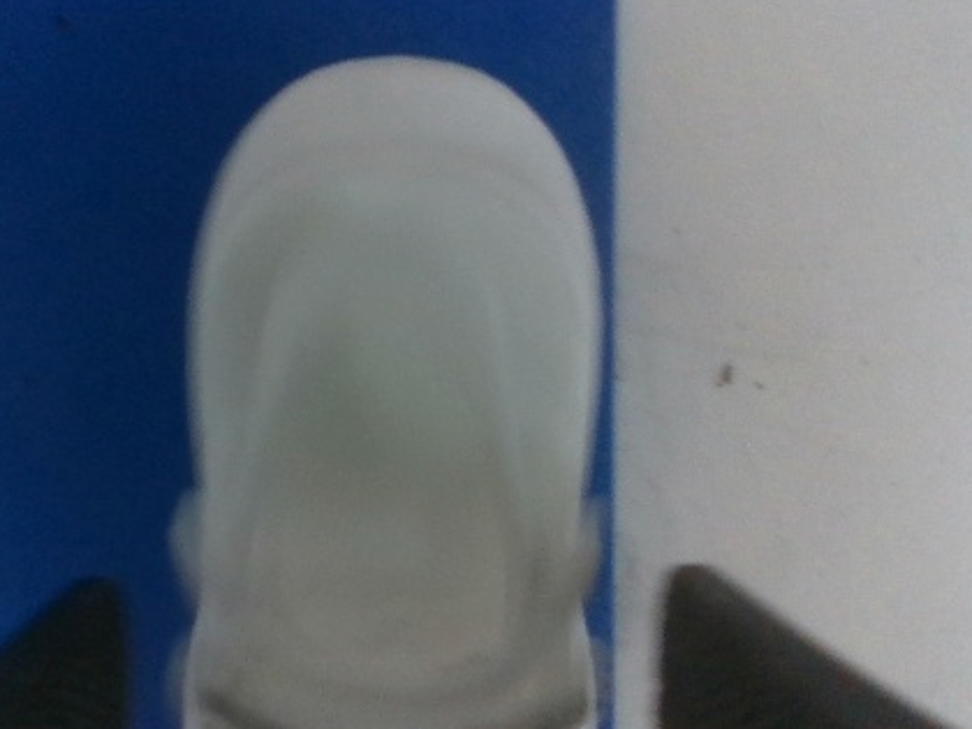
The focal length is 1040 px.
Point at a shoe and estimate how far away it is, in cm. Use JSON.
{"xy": [387, 531], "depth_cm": 13.6}
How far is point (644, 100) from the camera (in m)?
0.132
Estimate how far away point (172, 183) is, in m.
0.134
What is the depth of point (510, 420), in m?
0.137
